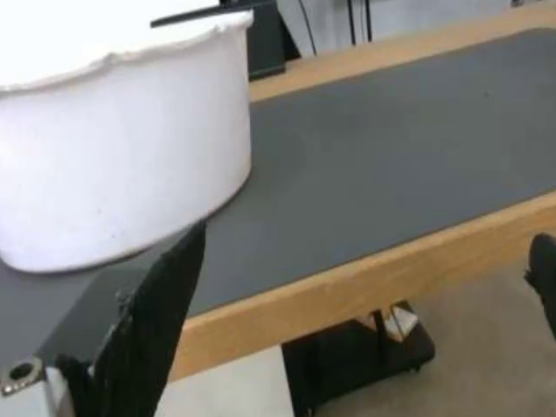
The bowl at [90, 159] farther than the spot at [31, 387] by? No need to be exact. 7in.
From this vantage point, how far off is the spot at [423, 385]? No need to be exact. 47in.
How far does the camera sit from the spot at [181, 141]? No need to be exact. 11in.
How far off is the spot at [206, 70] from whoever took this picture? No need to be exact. 11in.
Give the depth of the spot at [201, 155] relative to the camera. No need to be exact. 12in.
